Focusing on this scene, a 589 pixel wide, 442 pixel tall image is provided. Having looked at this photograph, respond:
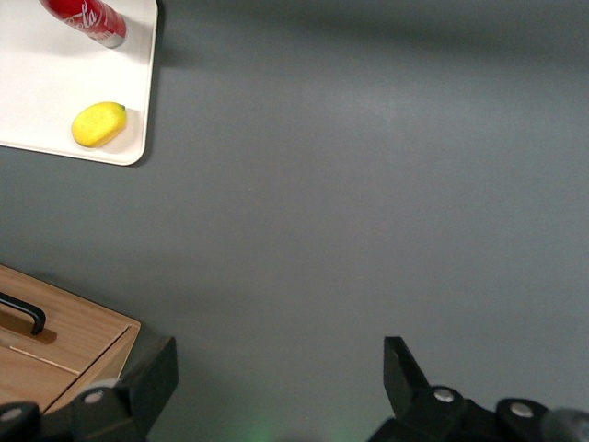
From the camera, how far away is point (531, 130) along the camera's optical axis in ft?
1.912

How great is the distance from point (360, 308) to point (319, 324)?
0.077m

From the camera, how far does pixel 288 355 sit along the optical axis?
63.6cm

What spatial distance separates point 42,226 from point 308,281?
450mm

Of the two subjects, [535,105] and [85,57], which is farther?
[535,105]

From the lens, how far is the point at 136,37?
53.4 centimetres

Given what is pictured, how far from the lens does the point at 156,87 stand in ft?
1.798

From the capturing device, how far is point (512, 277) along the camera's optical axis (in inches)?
24.67

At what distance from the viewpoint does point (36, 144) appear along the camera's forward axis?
1.822 feet

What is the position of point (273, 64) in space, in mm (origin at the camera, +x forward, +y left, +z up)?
(549, 39, 243)

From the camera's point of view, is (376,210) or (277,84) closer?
(277,84)

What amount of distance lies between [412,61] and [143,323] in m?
0.627

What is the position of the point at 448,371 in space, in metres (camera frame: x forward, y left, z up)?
(0.654, -0.278, -0.279)

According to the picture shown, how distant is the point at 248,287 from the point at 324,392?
246 millimetres

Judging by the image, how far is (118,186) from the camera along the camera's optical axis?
22.52 inches

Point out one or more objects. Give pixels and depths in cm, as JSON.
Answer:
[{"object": "coke bottle", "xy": [86, 18], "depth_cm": 44.2}, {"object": "tray", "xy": [55, 87], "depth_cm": 54.3}]

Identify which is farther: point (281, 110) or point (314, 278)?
point (314, 278)

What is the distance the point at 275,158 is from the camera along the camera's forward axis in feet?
1.883
